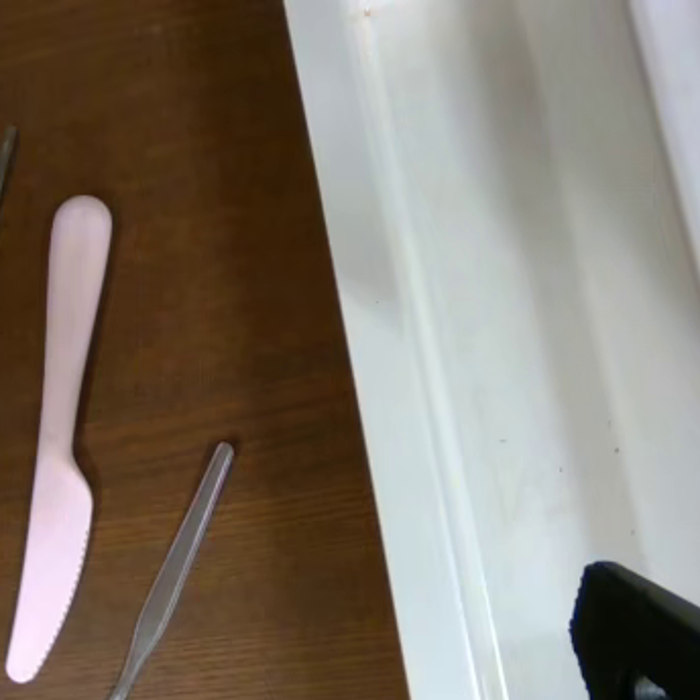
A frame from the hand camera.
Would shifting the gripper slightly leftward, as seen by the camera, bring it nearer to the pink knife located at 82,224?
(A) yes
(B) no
A

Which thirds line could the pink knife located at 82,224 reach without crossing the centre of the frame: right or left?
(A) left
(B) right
A

